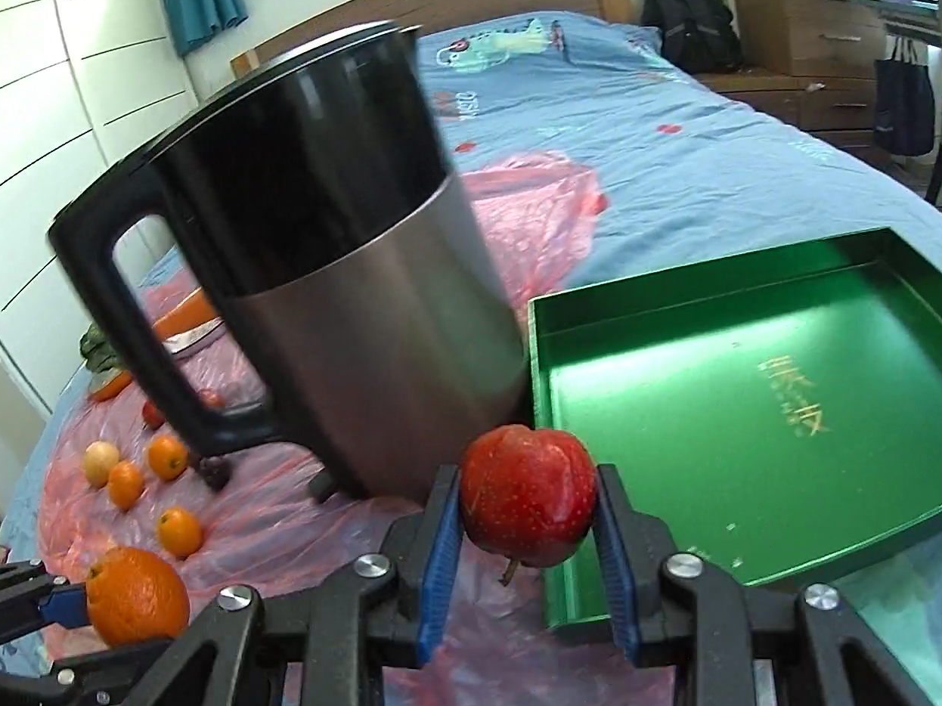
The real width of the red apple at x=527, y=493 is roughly 3 cm.
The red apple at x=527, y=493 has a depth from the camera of 10 cm.
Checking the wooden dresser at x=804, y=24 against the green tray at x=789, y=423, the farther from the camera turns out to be the wooden dresser.
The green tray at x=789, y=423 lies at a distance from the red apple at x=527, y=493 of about 19 cm.
